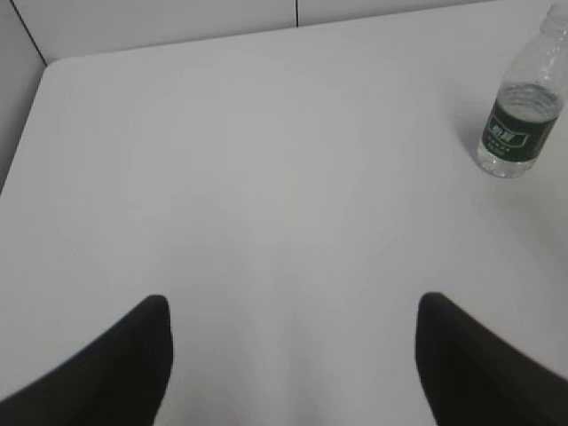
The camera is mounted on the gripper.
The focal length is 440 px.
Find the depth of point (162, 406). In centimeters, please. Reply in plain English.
Point (162, 406) sits 34.6 centimetres from the camera.

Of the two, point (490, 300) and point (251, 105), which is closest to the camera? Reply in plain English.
For point (490, 300) versus point (251, 105), closer to the camera is point (490, 300).

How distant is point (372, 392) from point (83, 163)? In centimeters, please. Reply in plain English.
The estimated distance from point (372, 392) to point (83, 163) is 41.5 centimetres.

